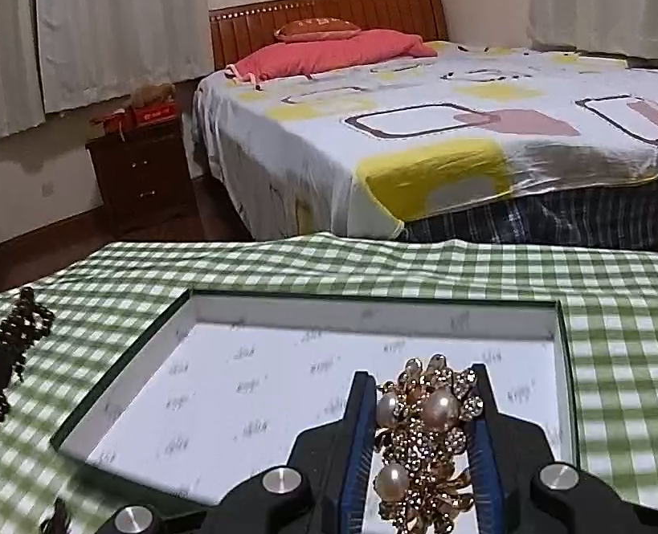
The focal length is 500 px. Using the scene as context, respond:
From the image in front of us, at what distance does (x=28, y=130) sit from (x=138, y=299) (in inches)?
89.83

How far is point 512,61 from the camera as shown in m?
1.654

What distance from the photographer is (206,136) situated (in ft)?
6.758

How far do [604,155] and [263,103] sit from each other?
3.064 feet

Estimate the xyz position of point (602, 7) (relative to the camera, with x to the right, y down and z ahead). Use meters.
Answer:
(1.014, -1.021, 1.491)

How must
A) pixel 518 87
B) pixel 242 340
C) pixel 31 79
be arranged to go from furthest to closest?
pixel 31 79 > pixel 518 87 > pixel 242 340

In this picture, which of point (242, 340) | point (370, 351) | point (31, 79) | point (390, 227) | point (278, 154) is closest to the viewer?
point (370, 351)

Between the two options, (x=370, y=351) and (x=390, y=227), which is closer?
(x=370, y=351)

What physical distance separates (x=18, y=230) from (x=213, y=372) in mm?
2590

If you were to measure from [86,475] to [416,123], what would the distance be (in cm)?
70.6

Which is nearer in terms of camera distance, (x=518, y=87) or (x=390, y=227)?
(x=390, y=227)

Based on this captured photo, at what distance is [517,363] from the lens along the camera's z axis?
1.111 ft

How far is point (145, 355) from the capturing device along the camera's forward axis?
1.296ft

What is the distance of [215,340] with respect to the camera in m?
0.434

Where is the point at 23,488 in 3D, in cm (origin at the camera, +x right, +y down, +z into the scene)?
(-24.2, 16.4, 29.6)

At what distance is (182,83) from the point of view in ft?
7.731

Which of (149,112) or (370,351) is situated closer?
(370,351)

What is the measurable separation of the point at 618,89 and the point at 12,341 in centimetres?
129.5

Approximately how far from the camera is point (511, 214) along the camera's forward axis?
25.97 inches

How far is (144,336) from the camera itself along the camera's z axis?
398mm

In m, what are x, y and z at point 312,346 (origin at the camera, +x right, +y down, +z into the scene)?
(-0.015, 0.065, 0.404)

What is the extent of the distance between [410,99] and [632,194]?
0.505 metres

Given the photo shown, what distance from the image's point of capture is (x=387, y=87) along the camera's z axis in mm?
1240
